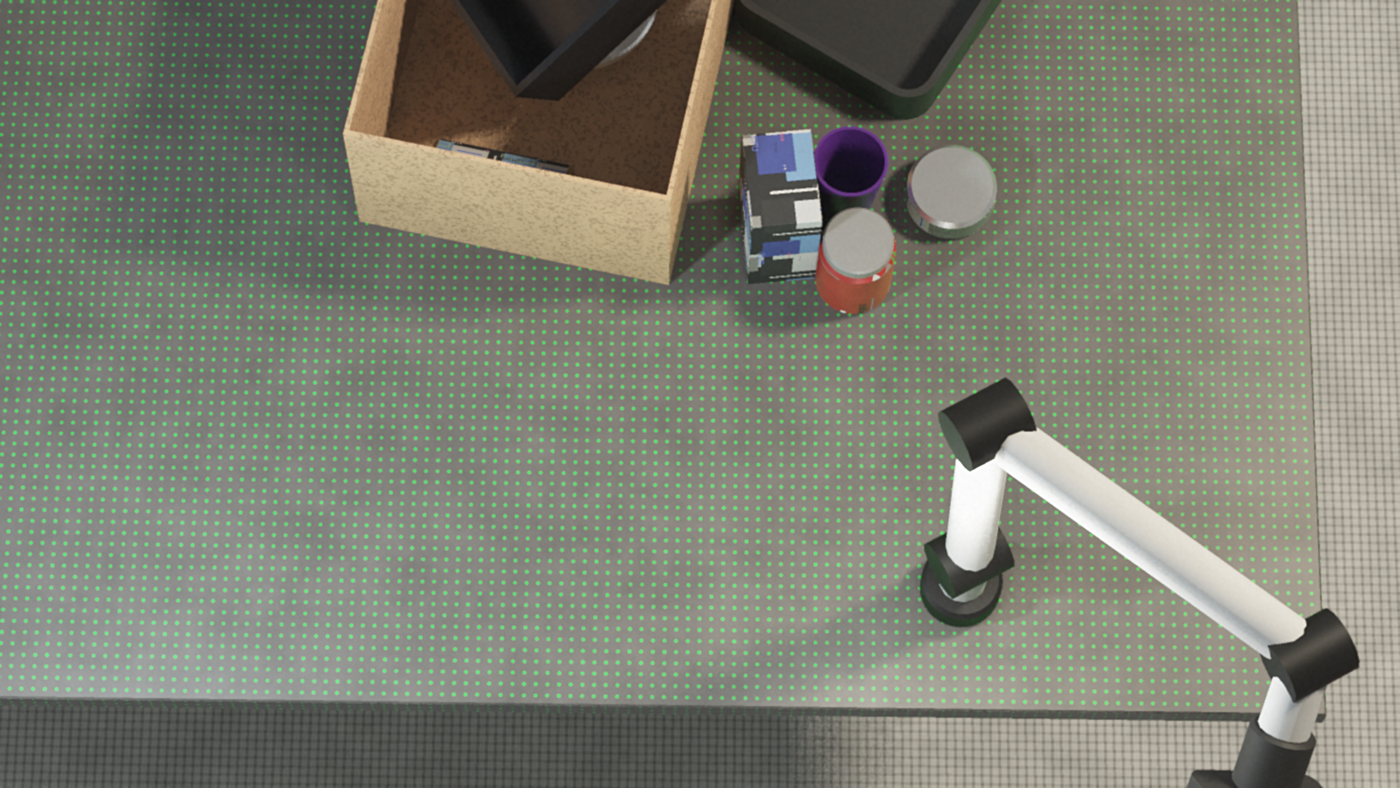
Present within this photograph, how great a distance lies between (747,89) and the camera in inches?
152.49

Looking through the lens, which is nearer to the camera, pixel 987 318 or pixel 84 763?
pixel 987 318

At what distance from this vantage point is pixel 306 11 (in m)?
3.89

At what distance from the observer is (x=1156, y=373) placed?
3.79m

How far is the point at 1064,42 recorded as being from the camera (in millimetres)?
3893

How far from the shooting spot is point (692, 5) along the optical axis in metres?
3.90

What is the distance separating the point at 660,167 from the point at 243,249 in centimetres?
40.3

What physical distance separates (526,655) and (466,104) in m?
0.55

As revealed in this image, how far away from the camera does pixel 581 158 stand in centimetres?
384.5

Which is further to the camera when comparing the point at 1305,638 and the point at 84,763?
the point at 84,763

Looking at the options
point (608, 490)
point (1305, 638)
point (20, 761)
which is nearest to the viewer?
point (1305, 638)

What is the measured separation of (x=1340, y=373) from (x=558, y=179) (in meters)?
1.48

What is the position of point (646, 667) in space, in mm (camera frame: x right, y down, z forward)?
(-49, 250, 3692)

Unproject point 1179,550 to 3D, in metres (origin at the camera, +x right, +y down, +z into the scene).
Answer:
(0.391, 0.128, 3.289)

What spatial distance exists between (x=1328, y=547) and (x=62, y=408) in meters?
1.64

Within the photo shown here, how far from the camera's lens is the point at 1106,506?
3.29 meters

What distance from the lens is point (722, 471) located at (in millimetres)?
3752
